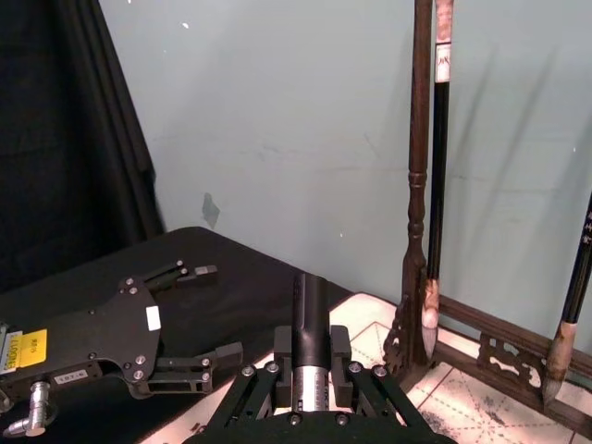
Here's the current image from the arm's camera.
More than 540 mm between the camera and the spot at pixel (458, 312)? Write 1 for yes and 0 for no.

0

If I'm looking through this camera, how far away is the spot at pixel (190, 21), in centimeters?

55.9 cm

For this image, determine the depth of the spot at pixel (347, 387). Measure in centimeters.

14.3 cm

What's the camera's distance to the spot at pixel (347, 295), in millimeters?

480 mm

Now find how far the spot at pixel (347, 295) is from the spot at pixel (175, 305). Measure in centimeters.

23.7 cm

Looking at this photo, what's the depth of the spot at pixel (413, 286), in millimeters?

285 mm

